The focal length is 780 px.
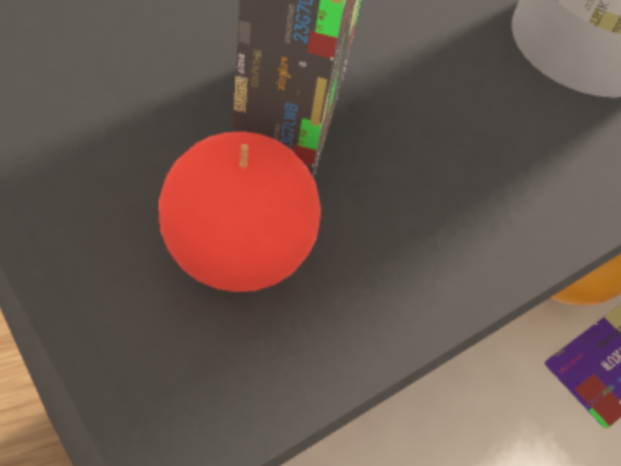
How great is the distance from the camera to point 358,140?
1.220 feet

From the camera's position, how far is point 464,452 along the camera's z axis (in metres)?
0.46

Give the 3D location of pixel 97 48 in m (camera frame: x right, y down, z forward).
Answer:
(-0.106, -0.092, 0.387)

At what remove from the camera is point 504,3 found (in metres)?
0.44

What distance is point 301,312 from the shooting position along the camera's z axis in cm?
31.6

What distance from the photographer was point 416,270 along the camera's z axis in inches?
13.13

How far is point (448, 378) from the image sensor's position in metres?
0.48

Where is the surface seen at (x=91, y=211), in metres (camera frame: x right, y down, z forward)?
(-0.093, -0.009, 0.332)

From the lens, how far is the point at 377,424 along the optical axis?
1.512 feet

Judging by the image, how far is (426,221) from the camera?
349 millimetres

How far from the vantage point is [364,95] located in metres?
0.39

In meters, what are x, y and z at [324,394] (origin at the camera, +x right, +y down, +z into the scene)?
(0.005, 0.062, 0.297)
